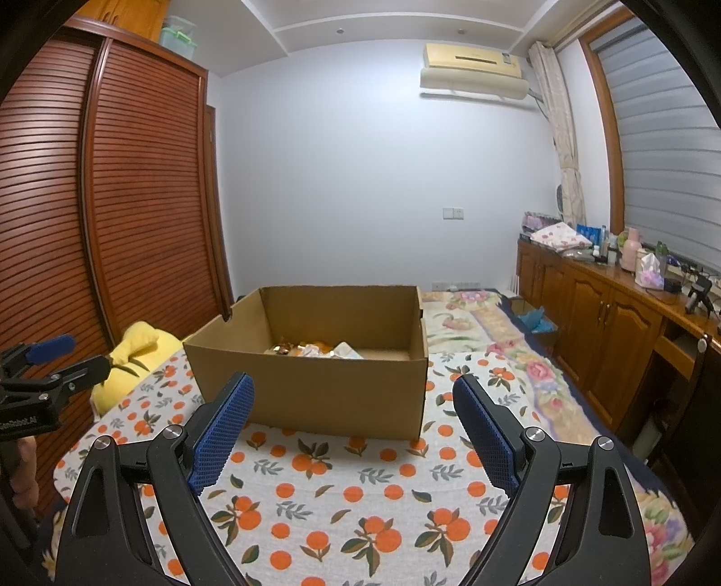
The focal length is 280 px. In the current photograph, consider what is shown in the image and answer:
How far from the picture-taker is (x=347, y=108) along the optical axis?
180.4cm

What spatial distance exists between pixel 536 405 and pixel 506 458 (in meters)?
0.787

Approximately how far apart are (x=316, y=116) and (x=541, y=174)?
191.1 centimetres

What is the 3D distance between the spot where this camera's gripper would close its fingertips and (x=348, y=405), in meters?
0.184

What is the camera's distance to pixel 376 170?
1.960 metres

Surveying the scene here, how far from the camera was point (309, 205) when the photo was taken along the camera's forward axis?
6.925ft

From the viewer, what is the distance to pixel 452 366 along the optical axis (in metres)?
0.441

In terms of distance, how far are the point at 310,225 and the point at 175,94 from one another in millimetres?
1479

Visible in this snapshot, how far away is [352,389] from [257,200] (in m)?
2.220

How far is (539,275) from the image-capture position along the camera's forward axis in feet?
5.545

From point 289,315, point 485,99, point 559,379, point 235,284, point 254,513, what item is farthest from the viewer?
point 235,284

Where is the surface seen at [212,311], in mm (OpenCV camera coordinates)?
(-728, 65, 1307)

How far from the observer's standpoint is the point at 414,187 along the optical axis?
1972 mm

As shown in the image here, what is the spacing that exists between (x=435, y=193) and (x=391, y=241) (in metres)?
0.523

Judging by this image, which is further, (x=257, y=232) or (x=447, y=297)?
(x=257, y=232)

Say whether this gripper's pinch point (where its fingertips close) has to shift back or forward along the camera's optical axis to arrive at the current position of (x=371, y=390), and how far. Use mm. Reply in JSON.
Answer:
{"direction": "forward", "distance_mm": 150}

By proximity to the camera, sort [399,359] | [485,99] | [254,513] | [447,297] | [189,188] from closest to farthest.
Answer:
[254,513]
[399,359]
[189,188]
[447,297]
[485,99]

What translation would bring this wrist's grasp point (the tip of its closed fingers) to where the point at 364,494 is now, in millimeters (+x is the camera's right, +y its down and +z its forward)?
(10, 165, 105)

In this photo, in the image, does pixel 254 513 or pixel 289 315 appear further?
pixel 289 315

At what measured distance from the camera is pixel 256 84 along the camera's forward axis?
1775 mm

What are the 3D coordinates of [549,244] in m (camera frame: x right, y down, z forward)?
(1.251, -0.346, 1.428)

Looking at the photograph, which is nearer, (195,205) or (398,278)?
(195,205)

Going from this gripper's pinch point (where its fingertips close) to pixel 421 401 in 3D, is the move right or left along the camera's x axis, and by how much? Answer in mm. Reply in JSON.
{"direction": "right", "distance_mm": 72}

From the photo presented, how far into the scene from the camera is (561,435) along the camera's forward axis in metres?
0.499

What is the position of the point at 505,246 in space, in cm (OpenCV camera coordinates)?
(125.7, -43.0, 202.9)

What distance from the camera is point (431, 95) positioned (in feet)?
5.525

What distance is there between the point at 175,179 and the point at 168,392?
3.294 feet
